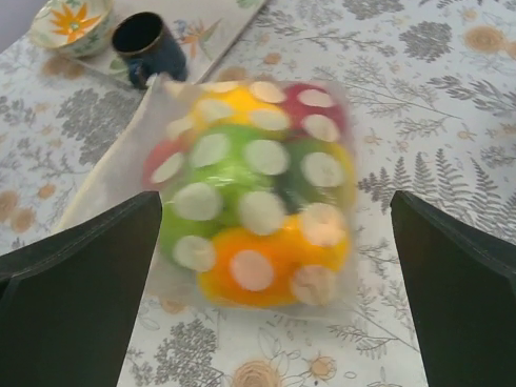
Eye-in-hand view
The bag near (x=249, y=160) is positioned to the gripper's left.
For the fingertips to be even with the bag near (x=249, y=160), the arm must advance 9 centimetres.
